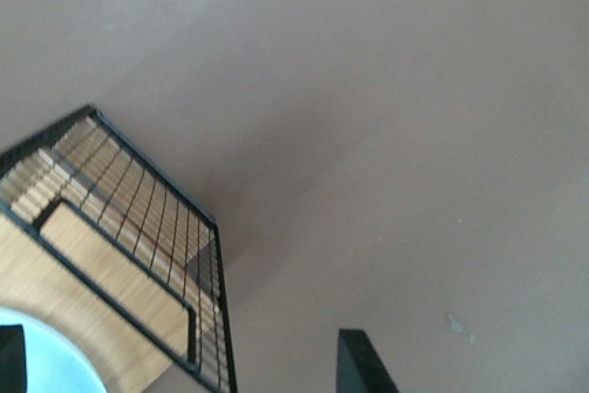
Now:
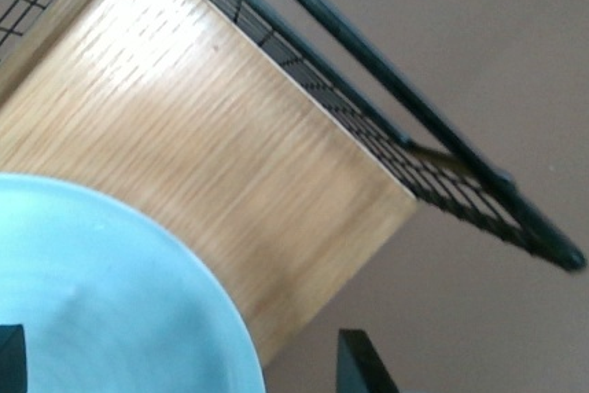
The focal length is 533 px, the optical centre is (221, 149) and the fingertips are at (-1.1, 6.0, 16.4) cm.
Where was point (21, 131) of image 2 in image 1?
out of view
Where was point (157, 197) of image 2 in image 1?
[57, 309]
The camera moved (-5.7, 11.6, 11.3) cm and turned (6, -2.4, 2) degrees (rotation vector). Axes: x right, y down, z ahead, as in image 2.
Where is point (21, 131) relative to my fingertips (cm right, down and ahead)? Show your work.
Same point in image 1: out of view, so can't triangulate
Estimated depth ≈ 19.9 cm
Right of the camera = (x − centre x) × depth ÷ focal length = (21 − 221) × 19.9 ÷ 533 = -7.5 cm
Down from the camera = (y − centre y) × depth ÷ focal length = (131 − 149) × 19.9 ÷ 533 = -0.7 cm
Offset = (right, down, depth) − fingertips = (-7.5, -0.7, 19.9) − (-1.1, 6.0, 16.4) = (-6.4, -6.7, 3.5) cm
Is that point where the fingertips would close? no
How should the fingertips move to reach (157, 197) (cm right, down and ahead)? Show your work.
Same point in image 1: (57, 309)
Lens distortion: small
Without the rotation = (57, 309) rotated by (-6, 2.4, -2) degrees = (82, 375)
Shift in y = 375 − 197 = 178 px
Pixels from centre = 375 − 149 = 226 px
Depth = (focal length × move down − pixels from centre × move ahead) ÷ shift = (533 × 11.6 − 226 × 11.3) ÷ 178 = (6182.8 − 2553.8) ÷ 178 = 3629 ÷ 178 = 20.4 cm
Right of the camera = (x − centre x) × depth ÷ focal length = (157 − 221) × 20.4 ÷ 533 = -2.4 cm
Down from the camera = (y − centre y) × depth ÷ focal length = (197 − 149) × 20.4 ÷ 533 = 1.8 cm
Offset = (right, down, depth) − fingertips = (-2.4, 1.8, 20.4) − (-1.1, 6.0, 16.4) = (-1.3, -4.2, 4.0) cm
Is that point where the fingertips would close? no
